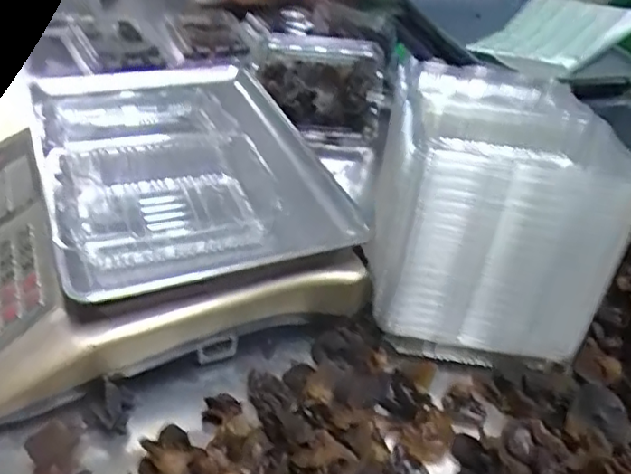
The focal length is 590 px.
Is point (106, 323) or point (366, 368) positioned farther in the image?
point (366, 368)

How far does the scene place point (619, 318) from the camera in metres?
0.581

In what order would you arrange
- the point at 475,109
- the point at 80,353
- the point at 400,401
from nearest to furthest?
the point at 80,353
the point at 400,401
the point at 475,109

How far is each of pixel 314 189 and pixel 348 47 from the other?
365 mm

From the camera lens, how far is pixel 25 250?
50.5 centimetres

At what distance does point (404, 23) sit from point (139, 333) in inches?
31.13

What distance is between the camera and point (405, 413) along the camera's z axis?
49.5cm

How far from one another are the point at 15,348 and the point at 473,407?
1.237ft

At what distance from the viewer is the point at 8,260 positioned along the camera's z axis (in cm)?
50.3

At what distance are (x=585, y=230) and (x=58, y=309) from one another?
402 mm

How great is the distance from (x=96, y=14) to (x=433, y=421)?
87.2cm

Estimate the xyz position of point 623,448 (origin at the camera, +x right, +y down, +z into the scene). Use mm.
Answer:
(243, 167, 468)

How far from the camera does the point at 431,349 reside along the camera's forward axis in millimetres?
540

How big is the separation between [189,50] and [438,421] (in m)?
0.695

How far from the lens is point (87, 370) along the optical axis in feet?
1.454

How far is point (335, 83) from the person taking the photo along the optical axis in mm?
877

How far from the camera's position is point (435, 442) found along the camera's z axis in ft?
1.582

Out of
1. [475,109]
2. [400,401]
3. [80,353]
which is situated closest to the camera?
[80,353]

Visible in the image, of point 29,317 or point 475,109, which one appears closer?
point 29,317

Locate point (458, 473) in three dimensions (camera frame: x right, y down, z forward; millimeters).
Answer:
(115, 189, 473)

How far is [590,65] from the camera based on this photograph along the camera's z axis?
86.3 cm

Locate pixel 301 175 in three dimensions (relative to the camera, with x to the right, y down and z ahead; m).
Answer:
(-0.013, -0.058, 0.559)

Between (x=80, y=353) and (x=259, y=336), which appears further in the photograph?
(x=259, y=336)
